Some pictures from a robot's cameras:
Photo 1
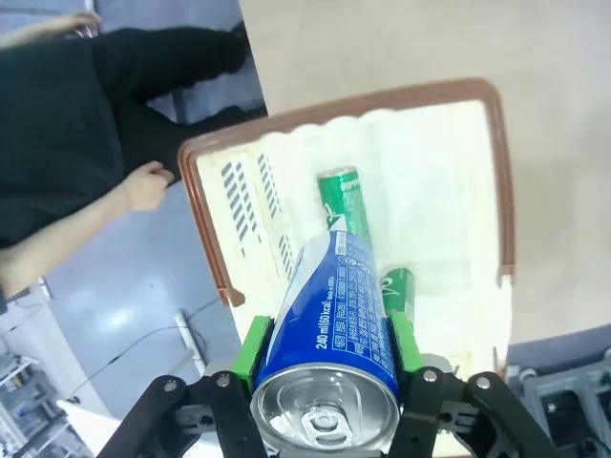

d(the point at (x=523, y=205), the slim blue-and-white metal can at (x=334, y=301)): 38.0 cm
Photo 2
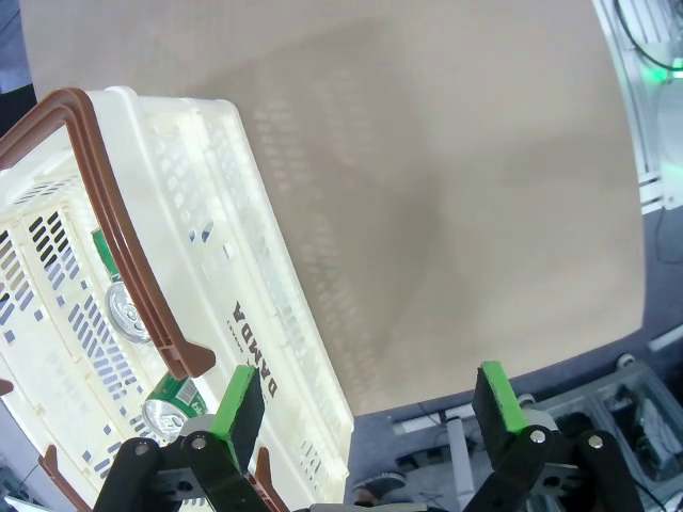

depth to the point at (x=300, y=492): 25.9 cm
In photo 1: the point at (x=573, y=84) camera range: 31.3 cm
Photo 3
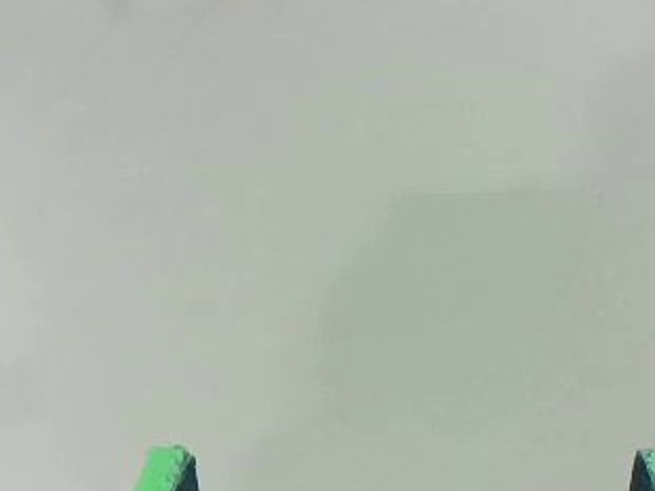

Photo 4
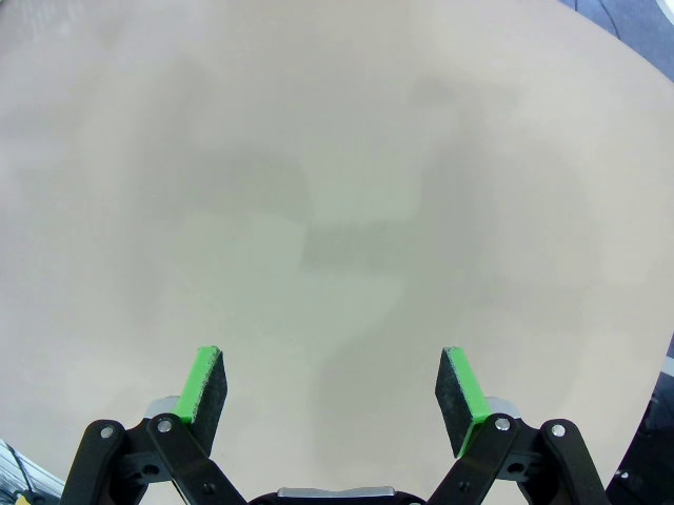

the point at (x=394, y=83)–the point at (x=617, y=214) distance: 22.3 cm
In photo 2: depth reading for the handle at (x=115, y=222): 14.9 cm
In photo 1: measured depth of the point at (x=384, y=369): 9.9 cm
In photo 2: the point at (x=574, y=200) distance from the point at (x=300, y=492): 35.0 cm
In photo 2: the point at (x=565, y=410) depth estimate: 128.0 cm
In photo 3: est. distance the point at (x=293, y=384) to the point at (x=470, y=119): 12.8 cm
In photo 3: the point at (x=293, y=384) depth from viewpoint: 30.5 cm
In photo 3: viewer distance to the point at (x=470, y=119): 29.1 cm
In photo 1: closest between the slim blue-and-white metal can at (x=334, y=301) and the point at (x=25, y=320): the slim blue-and-white metal can at (x=334, y=301)
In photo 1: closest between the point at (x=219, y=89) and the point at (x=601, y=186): the point at (x=601, y=186)
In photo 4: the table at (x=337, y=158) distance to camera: 25.7 cm
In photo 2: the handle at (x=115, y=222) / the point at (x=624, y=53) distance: 58.8 cm
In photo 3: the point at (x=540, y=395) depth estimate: 31.5 cm
